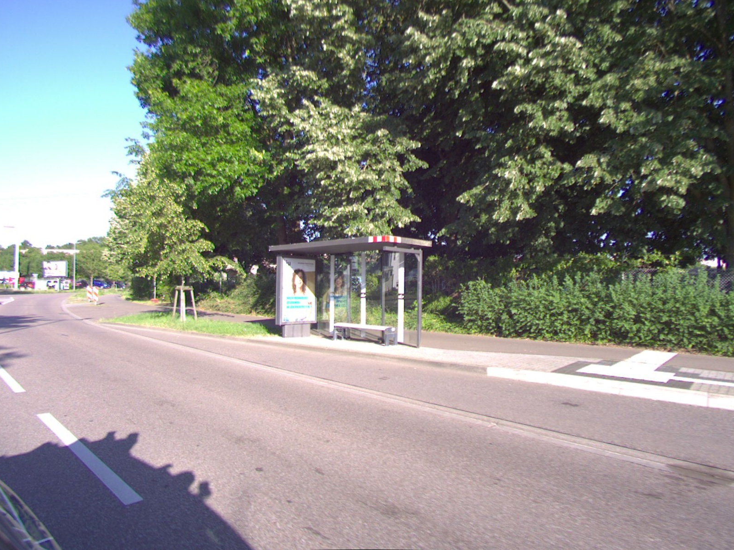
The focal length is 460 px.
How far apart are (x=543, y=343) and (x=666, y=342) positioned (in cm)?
253

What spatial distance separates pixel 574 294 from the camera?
11523 millimetres

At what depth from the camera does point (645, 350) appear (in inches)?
398

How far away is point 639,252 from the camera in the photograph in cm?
1268

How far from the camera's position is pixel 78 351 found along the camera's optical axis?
10.9 meters

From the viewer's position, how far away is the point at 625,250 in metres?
12.2

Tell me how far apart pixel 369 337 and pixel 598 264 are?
6446mm

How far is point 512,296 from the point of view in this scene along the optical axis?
12.5m

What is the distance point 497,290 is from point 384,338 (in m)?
3.51

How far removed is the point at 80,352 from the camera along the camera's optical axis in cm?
1070

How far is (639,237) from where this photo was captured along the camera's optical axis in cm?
1480

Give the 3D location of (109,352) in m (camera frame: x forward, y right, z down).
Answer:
(10.68, -5.99, 1.76)

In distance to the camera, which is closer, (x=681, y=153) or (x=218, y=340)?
(x=681, y=153)

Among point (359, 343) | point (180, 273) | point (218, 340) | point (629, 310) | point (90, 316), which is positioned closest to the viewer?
point (629, 310)

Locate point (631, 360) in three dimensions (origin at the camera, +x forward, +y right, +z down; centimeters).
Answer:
(857, 496, 156)

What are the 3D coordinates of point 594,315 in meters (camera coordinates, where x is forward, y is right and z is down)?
(10.77, 5.36, 0.91)

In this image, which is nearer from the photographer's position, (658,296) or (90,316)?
(658,296)

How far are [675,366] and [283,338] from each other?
8902 millimetres

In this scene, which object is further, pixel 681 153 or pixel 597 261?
pixel 597 261

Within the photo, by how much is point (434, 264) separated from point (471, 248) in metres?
1.71

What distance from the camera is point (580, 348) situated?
10.4m

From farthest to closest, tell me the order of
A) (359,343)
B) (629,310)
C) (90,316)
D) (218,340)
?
(90,316) → (218,340) → (359,343) → (629,310)

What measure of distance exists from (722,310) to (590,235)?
4858 millimetres
